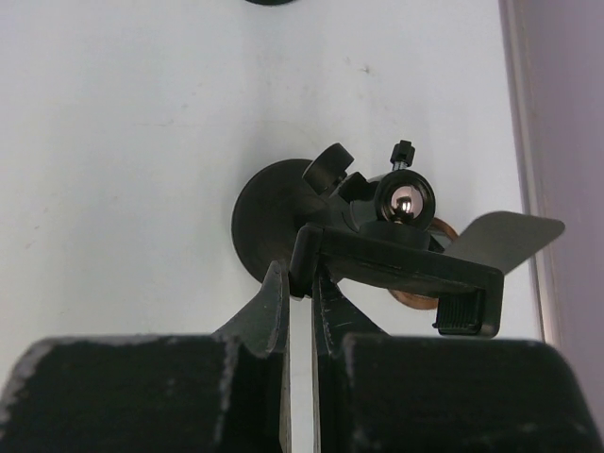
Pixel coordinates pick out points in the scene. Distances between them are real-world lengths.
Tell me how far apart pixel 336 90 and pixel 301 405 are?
13.13 inches

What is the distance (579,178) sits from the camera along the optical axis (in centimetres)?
40.7

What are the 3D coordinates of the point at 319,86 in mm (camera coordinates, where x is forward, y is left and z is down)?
(375, -13, -146)

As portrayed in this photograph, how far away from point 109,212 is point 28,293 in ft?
0.289

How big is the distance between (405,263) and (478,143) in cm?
32.4

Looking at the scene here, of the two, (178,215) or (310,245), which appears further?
(178,215)

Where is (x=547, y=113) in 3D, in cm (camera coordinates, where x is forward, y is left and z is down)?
(44.4, -29.4, -14.1)

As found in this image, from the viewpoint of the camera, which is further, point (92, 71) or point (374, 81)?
point (374, 81)

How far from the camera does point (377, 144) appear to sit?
0.379 m

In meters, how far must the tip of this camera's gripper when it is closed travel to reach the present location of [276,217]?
0.185

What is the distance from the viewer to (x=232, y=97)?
1.164 ft

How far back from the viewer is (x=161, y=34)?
0.349 m

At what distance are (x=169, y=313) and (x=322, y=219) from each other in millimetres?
155

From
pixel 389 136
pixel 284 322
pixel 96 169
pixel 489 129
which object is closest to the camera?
pixel 284 322

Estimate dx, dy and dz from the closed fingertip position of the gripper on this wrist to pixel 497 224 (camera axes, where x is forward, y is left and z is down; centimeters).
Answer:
(9.1, -12.7, -2.0)

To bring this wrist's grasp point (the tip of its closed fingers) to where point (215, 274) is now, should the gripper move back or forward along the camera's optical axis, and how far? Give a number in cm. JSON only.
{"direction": "forward", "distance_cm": 17.8}

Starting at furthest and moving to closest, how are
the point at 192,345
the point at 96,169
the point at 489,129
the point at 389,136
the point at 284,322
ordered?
the point at 489,129 → the point at 389,136 → the point at 96,169 → the point at 284,322 → the point at 192,345

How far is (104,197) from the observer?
0.317 m

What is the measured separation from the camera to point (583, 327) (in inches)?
15.68

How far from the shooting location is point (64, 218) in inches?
12.12

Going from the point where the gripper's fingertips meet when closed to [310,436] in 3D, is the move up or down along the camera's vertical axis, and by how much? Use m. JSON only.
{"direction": "down", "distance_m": 0.166}

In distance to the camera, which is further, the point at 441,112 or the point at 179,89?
the point at 441,112

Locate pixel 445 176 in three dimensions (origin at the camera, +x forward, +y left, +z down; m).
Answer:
(0.388, -0.147, -0.055)

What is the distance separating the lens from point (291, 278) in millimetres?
126

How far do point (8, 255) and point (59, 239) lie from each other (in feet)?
0.127

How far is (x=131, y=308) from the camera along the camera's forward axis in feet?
1.014

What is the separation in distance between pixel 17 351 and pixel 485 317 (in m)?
0.336
